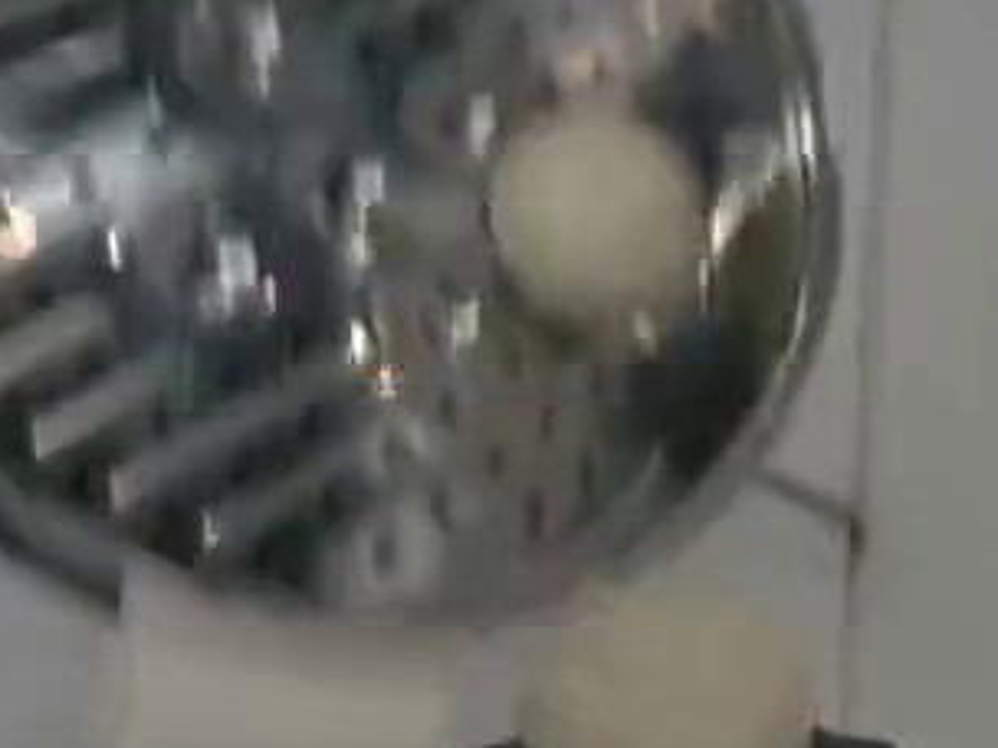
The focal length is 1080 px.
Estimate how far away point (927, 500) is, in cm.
55.2
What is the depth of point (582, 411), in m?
0.37
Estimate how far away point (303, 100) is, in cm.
34.4
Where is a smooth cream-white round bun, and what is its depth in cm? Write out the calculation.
Pixel: (595, 188)
Opposite edges: (579, 111), (614, 318)
Size in pixels = sqrt((614 - 579)^2 + (318 - 111)^2) = 210 px
Real size: about 6.9 cm
Depth = focal length * real size / size in pixels = 1080 * 6.9 / 210 = 35.5 cm
